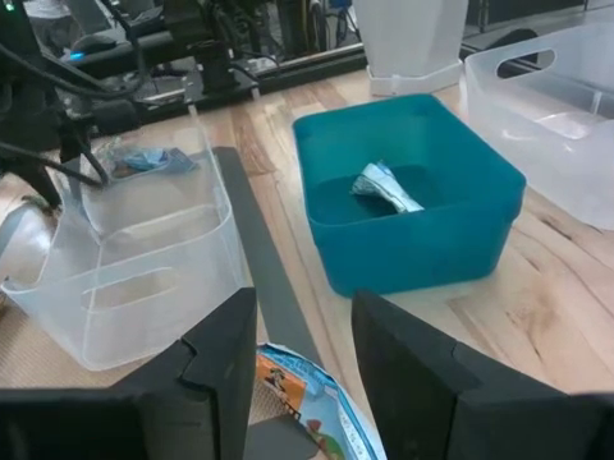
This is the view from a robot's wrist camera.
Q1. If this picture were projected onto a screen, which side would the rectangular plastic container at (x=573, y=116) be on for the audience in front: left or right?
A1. right

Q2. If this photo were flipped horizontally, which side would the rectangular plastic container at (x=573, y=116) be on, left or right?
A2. left

